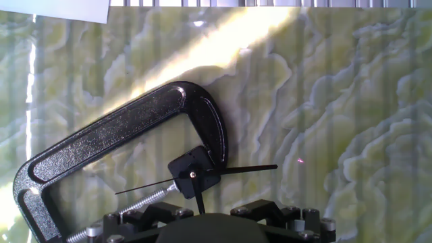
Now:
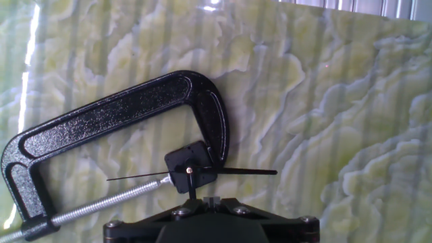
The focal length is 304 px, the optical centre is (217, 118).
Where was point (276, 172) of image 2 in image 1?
[276, 166]
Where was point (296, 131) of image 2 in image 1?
[291, 125]
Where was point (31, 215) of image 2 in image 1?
[46, 238]
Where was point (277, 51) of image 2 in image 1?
[262, 53]
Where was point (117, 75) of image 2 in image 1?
[115, 94]
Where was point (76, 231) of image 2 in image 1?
out of view
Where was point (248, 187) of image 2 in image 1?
[252, 185]
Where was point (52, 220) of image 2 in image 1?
[68, 240]
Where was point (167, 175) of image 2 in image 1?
[172, 182]
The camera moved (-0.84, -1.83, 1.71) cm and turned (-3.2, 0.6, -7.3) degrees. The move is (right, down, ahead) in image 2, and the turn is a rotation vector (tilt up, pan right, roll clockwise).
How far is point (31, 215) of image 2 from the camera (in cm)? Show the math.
Match in image 1: (46, 238)
Lens distortion: small
Without the rotation = (46, 238) rotated by (3.2, -0.6, 7.3) degrees = (32, 197)
Parallax in y = 197 - 215 = -18 px
Pixels from centre = 197 - 118 = 79 px
Depth = (focal length · move down - pixels from centre · move ahead) / parallax = (304 · (-1.83) - 79 · 1.71) / (-18) = (-556.32 - 135.09) / (-18) = -691.41 / (-18) = 38.4 cm
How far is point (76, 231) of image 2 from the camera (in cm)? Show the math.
Match in image 1: out of view, so can't triangulate
Estimated depth ≈ 41.2 cm
